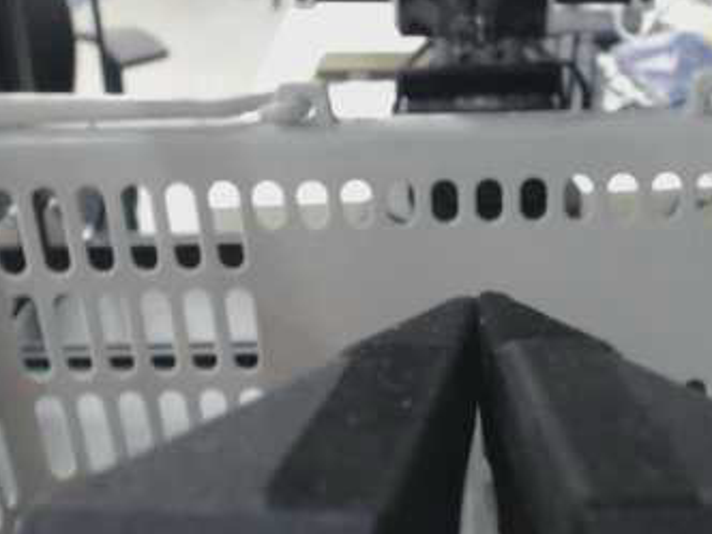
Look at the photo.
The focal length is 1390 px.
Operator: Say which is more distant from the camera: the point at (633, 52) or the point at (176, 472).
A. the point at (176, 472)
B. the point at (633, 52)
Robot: B
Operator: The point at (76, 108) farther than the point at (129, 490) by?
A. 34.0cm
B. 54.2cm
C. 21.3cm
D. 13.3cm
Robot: A
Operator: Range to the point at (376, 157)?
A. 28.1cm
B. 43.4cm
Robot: B
